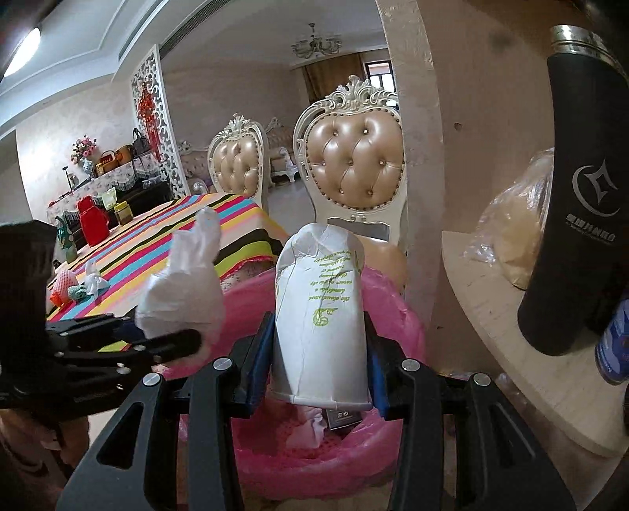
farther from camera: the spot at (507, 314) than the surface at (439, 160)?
no

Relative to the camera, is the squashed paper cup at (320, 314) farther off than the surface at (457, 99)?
no

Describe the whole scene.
A black gripper holds a crumpled white cup over a bin with a pink liner, while another gripper on the left is next to a piece of white plastic or tissue. Behind them are a table with a colourful striped cloth and ornate cream chairs with tufted tan backs. A black bottle and a clear plastic bag sit on a pale surface at the right.

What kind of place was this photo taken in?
It looks like a dining area inside a home, with ornate furniture and a chandelier.

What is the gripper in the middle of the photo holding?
It is holding a squashed white paper cup with green writing on it.

